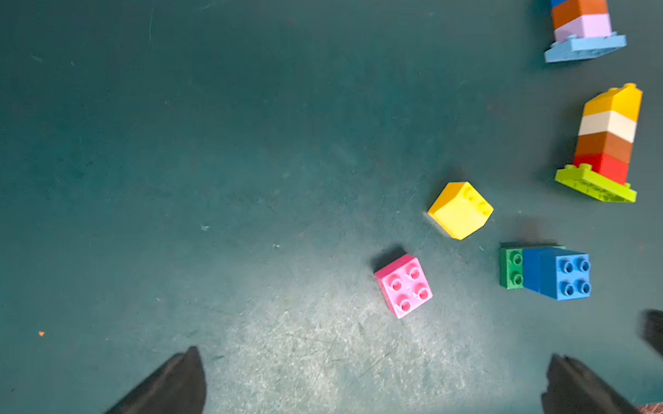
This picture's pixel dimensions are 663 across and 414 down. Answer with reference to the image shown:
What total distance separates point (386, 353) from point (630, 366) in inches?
9.94

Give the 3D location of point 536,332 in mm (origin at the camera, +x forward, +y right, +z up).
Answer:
(309, 183, -104)

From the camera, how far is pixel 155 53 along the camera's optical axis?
25.2 centimetres

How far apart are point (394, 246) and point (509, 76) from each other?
0.575 ft

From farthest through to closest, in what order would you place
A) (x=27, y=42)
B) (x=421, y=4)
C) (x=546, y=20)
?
(x=546, y=20) > (x=421, y=4) > (x=27, y=42)

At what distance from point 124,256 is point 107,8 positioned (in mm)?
151

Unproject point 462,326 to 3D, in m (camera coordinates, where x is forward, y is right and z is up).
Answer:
(0.296, 0.110, -0.092)

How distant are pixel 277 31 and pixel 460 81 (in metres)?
0.153

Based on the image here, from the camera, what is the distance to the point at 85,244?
0.251 m

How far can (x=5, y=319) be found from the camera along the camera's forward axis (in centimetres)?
24.7

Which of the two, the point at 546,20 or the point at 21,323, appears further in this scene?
the point at 546,20

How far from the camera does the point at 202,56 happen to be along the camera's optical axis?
0.257 metres

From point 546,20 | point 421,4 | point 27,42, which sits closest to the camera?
point 27,42

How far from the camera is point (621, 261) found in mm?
323

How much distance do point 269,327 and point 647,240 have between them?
366mm

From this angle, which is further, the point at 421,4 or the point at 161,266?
the point at 421,4

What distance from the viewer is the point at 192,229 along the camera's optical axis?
10.25 inches

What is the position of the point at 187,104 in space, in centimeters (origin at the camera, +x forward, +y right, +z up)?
(25.7, -9.6, 6.7)

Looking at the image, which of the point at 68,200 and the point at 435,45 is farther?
the point at 435,45

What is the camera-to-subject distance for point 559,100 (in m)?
0.306

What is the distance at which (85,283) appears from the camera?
0.252 meters

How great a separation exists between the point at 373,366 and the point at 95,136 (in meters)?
0.243

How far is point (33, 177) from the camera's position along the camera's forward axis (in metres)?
0.245
